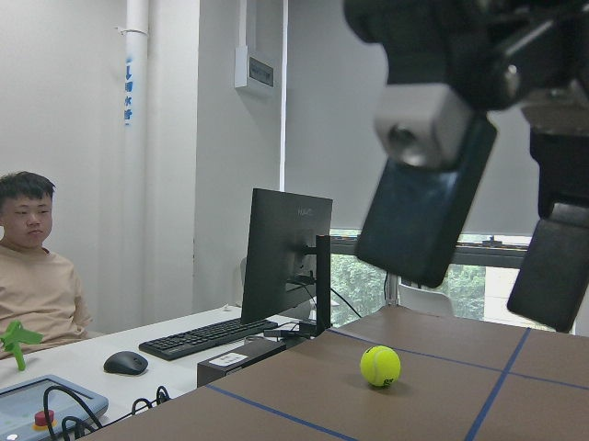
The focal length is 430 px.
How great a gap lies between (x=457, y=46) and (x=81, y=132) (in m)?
2.495

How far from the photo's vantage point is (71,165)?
2.236 meters

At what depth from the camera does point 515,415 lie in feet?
2.091

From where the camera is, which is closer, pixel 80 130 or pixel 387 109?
pixel 387 109

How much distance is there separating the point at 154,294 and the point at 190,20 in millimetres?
1497

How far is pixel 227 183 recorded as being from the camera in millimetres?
2466

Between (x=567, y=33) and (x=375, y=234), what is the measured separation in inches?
3.17

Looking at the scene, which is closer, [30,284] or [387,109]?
[387,109]

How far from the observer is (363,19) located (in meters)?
0.108

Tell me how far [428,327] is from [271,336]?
0.442 m

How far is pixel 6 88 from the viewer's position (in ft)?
6.453

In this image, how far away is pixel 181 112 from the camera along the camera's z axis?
7.516 ft

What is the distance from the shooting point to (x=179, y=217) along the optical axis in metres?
2.303

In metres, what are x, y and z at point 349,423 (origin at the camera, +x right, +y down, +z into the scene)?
(0.077, 0.285, 0.604)

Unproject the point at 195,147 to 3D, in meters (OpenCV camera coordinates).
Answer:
(-0.521, -0.395, 2.250)

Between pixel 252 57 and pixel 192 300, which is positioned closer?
pixel 192 300

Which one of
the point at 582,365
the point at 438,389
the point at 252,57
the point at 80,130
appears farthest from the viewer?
the point at 252,57

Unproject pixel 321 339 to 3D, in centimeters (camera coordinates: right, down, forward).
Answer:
(6.2, 27.0, 98.4)

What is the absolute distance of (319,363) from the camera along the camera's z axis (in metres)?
0.830

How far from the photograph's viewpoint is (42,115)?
2104mm

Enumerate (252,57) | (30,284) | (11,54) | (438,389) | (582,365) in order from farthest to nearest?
(252,57) > (11,54) > (30,284) > (582,365) > (438,389)

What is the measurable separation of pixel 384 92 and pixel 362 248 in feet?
0.156

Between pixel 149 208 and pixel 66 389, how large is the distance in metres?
1.867
